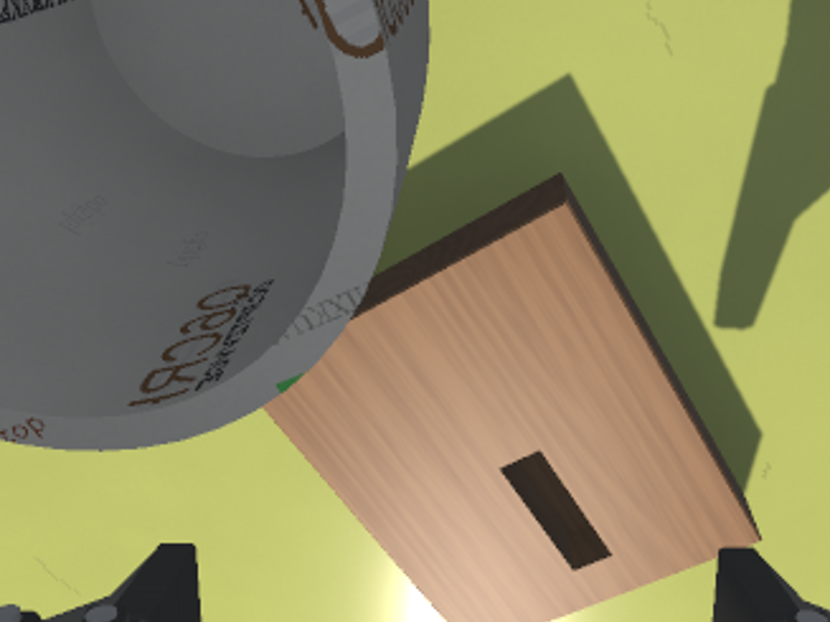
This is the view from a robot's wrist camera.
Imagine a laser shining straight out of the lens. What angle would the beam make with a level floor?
62°

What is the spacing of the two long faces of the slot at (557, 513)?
0.01 m

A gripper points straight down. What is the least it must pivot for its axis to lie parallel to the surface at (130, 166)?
5°

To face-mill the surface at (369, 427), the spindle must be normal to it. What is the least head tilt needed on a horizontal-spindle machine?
90°

